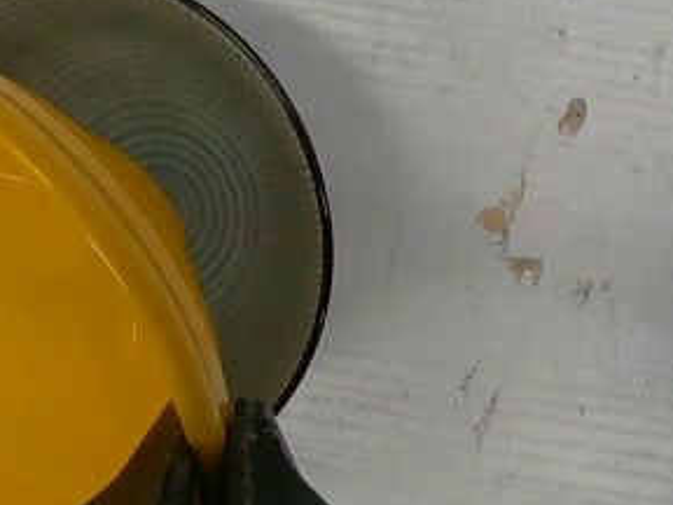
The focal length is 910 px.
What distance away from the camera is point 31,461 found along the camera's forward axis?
175mm

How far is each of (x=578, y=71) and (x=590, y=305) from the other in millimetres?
56

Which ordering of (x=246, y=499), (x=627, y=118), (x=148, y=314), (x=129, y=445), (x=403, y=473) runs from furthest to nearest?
(x=403, y=473) > (x=627, y=118) > (x=129, y=445) > (x=148, y=314) > (x=246, y=499)

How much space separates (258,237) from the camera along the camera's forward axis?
0.716 feet

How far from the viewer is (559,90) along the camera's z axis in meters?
0.217

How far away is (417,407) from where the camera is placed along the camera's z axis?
238mm

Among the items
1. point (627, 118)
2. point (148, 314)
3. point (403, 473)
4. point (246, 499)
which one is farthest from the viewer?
point (403, 473)

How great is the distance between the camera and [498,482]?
237 mm

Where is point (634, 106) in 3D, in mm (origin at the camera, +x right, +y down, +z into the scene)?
(68, -34, 215)

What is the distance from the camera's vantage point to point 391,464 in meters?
0.241

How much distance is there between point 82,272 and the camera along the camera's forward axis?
16.5cm

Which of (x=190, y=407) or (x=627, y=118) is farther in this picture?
(x=627, y=118)

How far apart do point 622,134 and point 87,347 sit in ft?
0.430

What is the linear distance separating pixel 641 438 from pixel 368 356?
70mm

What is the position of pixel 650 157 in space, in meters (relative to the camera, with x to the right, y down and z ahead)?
(0.073, -0.022, 0.217)

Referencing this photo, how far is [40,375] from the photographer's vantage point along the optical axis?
0.173m

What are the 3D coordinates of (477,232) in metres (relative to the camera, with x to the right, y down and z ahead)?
(0.034, -0.005, 0.227)

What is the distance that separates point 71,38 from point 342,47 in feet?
0.214

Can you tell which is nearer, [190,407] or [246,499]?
[246,499]

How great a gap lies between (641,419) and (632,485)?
17mm

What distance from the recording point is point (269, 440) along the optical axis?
118 mm

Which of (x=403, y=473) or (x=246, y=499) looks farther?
(x=403, y=473)

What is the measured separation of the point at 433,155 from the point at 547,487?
89 millimetres
